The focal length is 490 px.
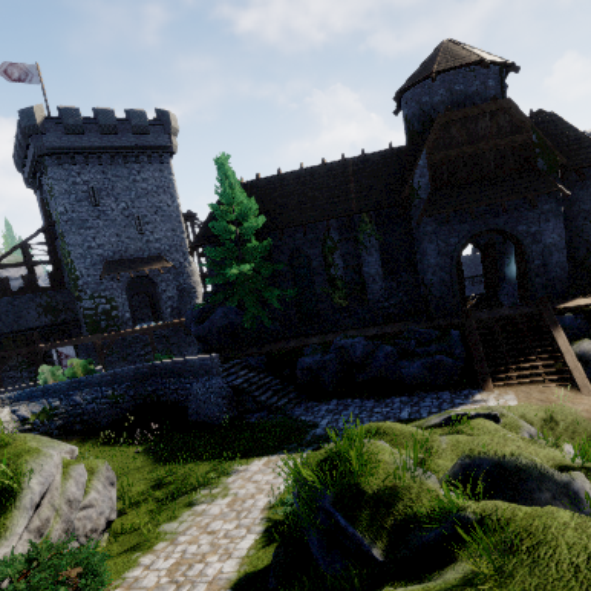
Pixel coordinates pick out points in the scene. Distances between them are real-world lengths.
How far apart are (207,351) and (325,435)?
12.1 meters

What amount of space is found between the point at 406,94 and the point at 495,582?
2735cm

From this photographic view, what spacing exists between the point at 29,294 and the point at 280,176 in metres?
23.3

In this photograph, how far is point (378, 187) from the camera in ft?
88.3

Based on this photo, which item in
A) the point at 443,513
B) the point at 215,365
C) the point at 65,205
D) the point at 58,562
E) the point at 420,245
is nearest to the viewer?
the point at 443,513

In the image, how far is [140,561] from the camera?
8.39 metres

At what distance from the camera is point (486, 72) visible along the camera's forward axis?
25926 millimetres

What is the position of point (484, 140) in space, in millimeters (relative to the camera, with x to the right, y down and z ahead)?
(8406, -6717, 22733)

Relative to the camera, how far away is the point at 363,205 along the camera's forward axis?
26610 millimetres

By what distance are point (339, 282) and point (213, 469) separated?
15364 millimetres

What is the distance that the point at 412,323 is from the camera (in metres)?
23.1

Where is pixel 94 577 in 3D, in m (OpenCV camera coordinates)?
(-3.16, 4.43, 7.19)

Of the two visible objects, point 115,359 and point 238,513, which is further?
point 115,359

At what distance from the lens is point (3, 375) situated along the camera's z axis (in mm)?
37758

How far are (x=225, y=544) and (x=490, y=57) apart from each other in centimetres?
2676

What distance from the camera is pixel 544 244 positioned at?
22.3 metres

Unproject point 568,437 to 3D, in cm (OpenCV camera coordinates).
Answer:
(788, 411, 1355)

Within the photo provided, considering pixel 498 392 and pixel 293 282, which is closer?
pixel 498 392

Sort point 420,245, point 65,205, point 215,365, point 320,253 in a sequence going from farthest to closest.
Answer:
point 65,205, point 320,253, point 420,245, point 215,365

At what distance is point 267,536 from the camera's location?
28.2 feet

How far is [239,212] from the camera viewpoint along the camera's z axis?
82.5ft

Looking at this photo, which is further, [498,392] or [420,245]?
[420,245]

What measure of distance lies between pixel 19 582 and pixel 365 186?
24.1 meters
